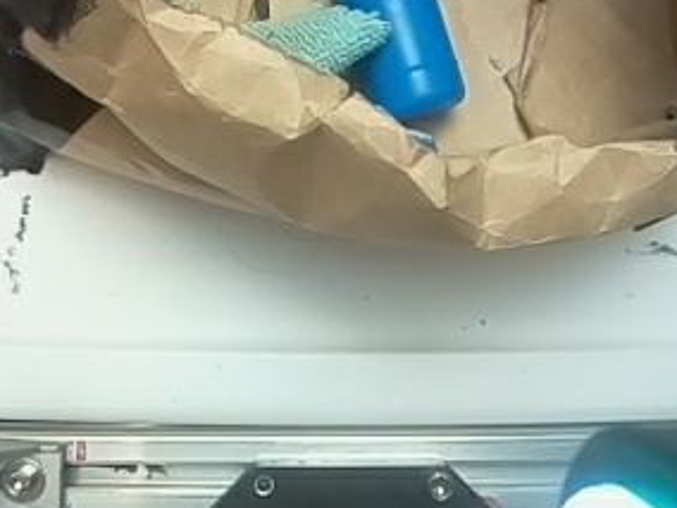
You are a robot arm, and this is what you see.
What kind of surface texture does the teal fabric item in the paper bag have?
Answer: Nubby, with raised tufts
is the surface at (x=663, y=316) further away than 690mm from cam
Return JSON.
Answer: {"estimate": false}
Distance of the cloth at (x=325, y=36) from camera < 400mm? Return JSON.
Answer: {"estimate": true}
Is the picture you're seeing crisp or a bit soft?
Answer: It's a bit soft, with fine details slightly blurred.
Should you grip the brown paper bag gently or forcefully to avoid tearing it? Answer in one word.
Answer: Gently
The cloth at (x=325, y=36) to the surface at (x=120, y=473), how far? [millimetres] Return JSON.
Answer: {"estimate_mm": 167}
